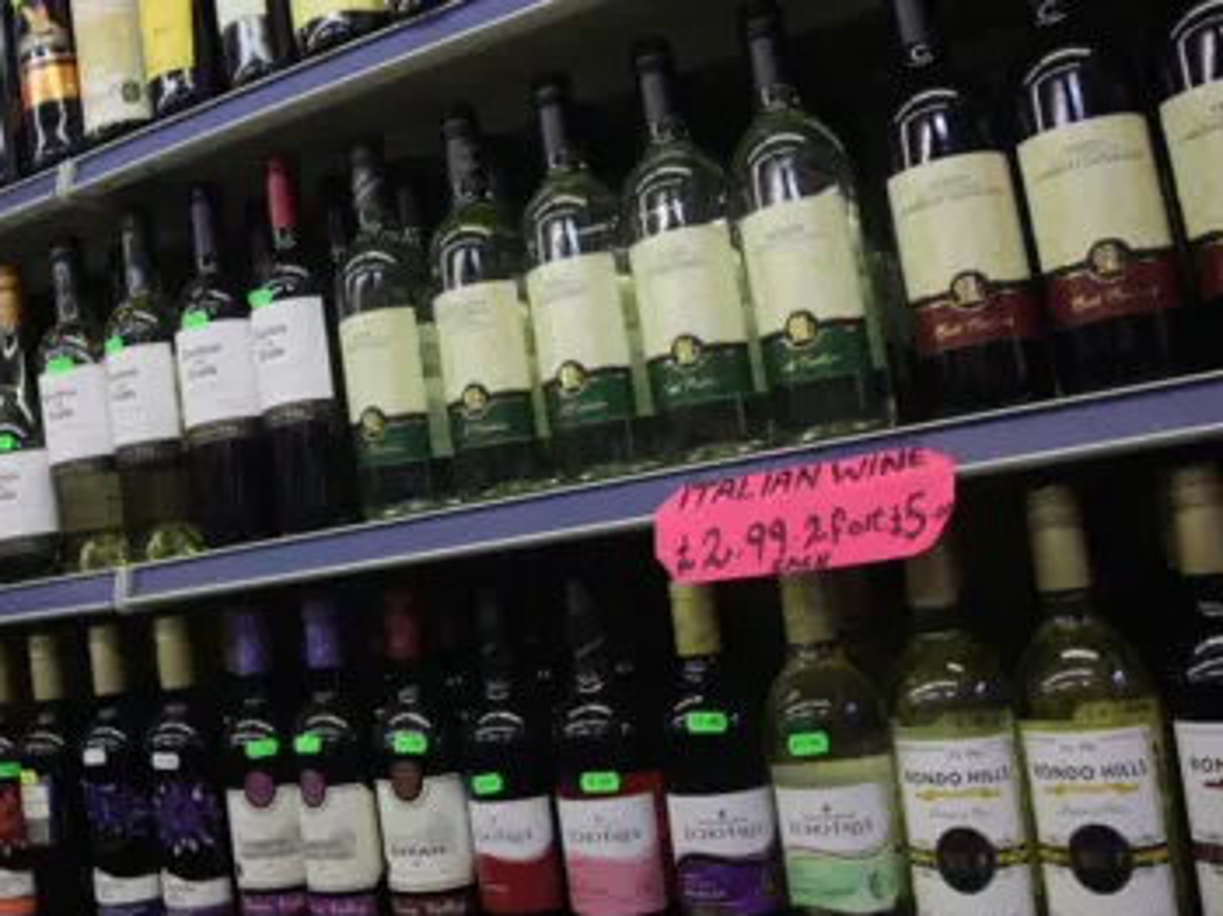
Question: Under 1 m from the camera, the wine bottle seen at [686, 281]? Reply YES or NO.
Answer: NO

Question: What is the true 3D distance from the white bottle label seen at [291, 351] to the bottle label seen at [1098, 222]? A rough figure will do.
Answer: 0.6 m

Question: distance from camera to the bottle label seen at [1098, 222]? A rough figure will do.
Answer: 1.4 m

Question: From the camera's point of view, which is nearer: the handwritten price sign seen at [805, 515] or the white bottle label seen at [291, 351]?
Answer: the handwritten price sign

